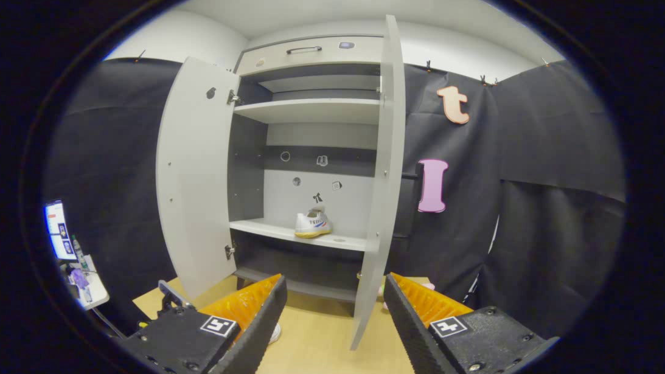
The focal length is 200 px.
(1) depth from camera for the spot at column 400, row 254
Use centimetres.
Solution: The spot at column 400, row 254 sits about 96.4 centimeters away.
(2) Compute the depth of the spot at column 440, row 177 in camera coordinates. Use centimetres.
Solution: Close to 88.8 centimeters.
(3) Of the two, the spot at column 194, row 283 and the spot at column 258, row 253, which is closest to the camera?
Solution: Looks like the spot at column 194, row 283.
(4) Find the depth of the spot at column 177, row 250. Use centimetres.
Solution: It's roughly 36.4 centimeters from the lens.
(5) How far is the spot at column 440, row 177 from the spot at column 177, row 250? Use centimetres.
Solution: It comes to 111.5 centimeters.
